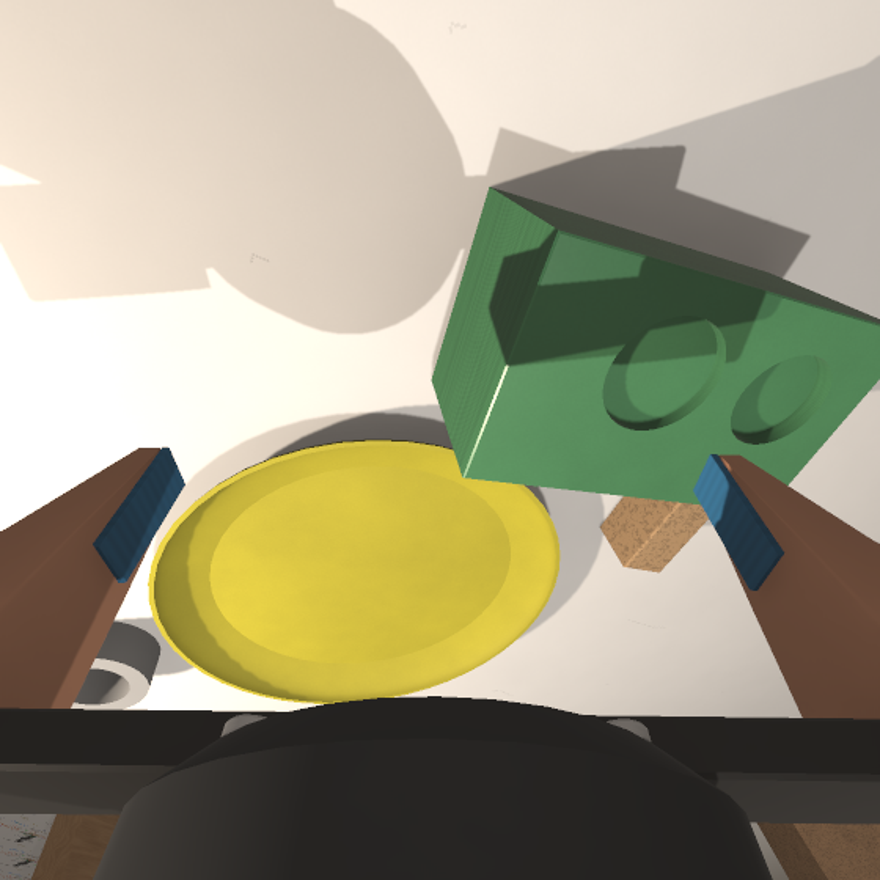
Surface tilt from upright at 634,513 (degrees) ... 0 deg
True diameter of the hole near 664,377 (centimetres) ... 3.4 centimeters
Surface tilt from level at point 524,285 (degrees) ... 90 deg
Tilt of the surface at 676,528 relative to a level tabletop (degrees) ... 0 deg
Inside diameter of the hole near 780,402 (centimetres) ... 3.0 centimeters
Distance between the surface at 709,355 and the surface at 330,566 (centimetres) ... 17.8 centimeters
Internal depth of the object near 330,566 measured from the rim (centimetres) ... 1.2 centimeters
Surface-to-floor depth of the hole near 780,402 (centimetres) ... 0.5 centimeters
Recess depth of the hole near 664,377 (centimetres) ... 0.4 centimeters
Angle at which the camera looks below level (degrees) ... 53 deg
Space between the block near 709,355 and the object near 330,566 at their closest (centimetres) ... 1.9 centimeters
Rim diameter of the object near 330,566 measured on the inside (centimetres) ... 18.3 centimeters
